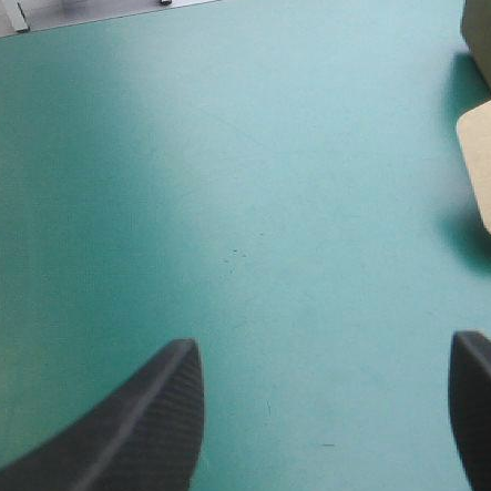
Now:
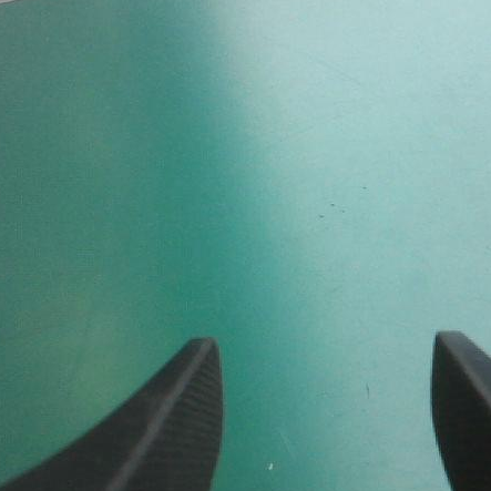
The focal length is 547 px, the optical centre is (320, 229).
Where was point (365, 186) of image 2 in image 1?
[262, 233]
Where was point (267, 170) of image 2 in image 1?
[176, 220]
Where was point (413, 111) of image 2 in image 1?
[301, 165]
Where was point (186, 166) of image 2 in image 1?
[100, 218]
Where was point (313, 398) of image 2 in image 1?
[224, 419]
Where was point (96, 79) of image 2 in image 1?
[3, 133]
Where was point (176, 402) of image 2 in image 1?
on the gripper
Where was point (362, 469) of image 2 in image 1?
[267, 473]
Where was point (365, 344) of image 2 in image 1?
[266, 370]
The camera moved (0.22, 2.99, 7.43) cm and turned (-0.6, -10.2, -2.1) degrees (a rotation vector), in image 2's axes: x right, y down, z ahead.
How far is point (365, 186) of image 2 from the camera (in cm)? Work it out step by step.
Same point in image 1: (262, 233)
Lens distortion: small
Corrected for the turn = (262, 233) rotated by (0.6, 10.2, 2.1) degrees = (360, 227)
Disparity in y = 227 - 186 = 41 px
Pixels from centre = 227 - 229 = -2 px
Depth = (focal length * move down - pixels from centre * move ahead) / disparity = (547 * 2.99 - (-2) * 7.43) / 41 = (1635.53 - (-14.86)) / 41 = 1650.39 / 41 = 40.3 cm
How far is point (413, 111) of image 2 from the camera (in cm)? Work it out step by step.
Same point in image 1: (301, 165)
Lens distortion: small
Corrected for the turn = (301, 165) rotated by (0.6, 10.2, 2.1) degrees = (401, 160)
Disparity in y = 160 - 111 = 49 px
Pixels from centre = 160 - 229 = -69 px
Depth = (focal length * move down - pixels from centre * move ahead) / disparity = (547 * 2.99 - (-69) * 7.43) / 49 = (1635.53 - (-512.67)) / 49 = 2148.2 / 49 = 43.8 cm
